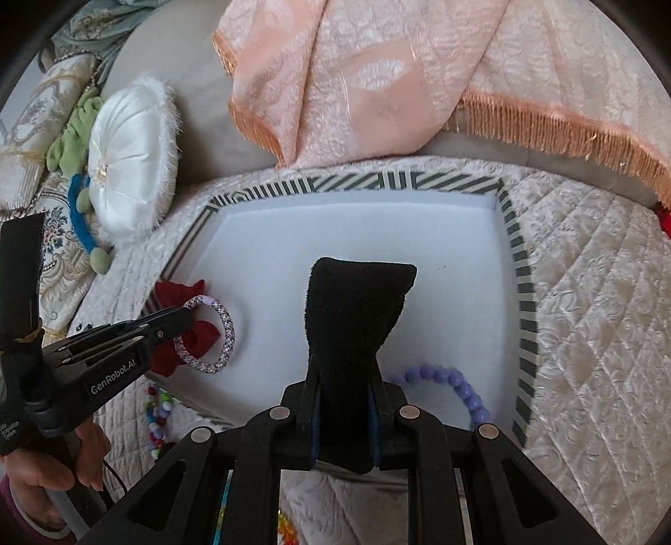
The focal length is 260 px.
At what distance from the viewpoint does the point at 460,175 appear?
0.186 meters

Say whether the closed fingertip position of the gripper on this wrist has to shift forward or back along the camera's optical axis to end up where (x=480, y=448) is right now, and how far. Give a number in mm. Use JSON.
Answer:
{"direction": "back", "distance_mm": 74}

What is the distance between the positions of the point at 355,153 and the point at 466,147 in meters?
0.138

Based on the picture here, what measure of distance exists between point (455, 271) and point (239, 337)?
0.181 meters

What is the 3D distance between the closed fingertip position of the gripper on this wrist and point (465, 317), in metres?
0.093

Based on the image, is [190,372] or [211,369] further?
[190,372]

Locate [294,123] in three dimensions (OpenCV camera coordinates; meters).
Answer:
(-0.058, -0.232, 0.287)

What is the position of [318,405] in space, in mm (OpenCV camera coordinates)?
(-7, 37, 83)

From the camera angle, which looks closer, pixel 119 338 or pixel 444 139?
pixel 119 338

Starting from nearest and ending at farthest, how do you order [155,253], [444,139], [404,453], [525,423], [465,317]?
[404,453]
[525,423]
[465,317]
[444,139]
[155,253]

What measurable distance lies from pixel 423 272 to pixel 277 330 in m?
0.121

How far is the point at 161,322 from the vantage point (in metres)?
0.151

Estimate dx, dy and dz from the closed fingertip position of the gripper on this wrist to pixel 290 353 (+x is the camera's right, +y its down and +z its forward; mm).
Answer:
(-36, 5, 55)

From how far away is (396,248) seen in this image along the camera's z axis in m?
0.206

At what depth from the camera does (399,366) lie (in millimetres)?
157

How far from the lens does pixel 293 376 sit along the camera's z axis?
17.5 cm

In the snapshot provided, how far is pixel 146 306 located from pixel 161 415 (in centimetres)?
11.7

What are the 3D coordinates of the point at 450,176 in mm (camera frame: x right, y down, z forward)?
(97, -104, 190)

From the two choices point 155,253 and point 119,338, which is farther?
point 155,253

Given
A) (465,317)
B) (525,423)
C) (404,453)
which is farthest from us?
(465,317)

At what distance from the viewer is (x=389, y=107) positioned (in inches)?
8.83

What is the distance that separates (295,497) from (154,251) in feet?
1.410

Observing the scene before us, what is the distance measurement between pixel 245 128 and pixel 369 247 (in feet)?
0.917

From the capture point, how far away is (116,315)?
12.16 inches

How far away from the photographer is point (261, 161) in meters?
0.416

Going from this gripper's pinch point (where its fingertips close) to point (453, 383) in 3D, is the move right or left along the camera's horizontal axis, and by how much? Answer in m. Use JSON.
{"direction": "right", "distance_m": 0.068}

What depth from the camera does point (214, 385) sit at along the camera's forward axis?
0.624 feet
